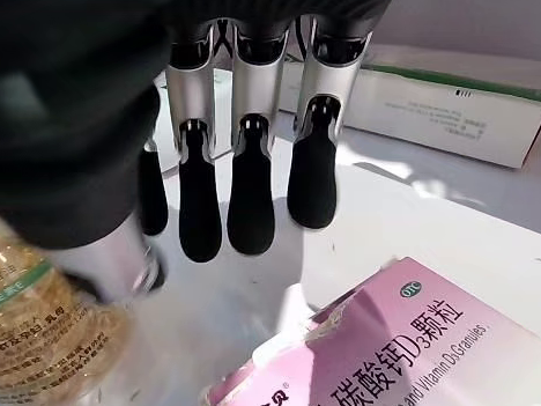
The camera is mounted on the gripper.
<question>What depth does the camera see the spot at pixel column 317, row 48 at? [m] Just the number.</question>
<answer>0.105</answer>
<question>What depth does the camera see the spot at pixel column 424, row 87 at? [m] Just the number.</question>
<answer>0.206</answer>
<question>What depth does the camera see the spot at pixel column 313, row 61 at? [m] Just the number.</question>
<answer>0.109</answer>
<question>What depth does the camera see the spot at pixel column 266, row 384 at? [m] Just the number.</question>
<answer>0.078</answer>
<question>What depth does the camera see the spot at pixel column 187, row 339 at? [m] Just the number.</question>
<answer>0.119</answer>
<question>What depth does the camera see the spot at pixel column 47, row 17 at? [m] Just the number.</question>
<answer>0.035</answer>
